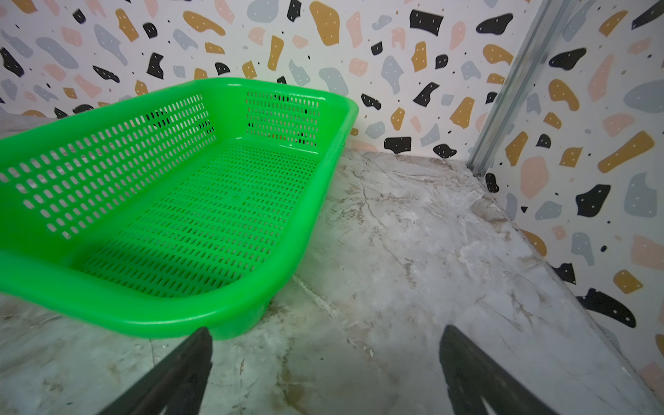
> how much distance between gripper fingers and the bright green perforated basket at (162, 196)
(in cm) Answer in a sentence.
The gap from the gripper tips to the bright green perforated basket is around 31 centimetres.
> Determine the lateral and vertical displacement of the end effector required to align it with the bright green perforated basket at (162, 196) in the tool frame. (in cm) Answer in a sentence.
The sideways and vertical offset from the gripper's axis to the bright green perforated basket at (162, 196) is 22 centimetres to the left and 4 centimetres down.
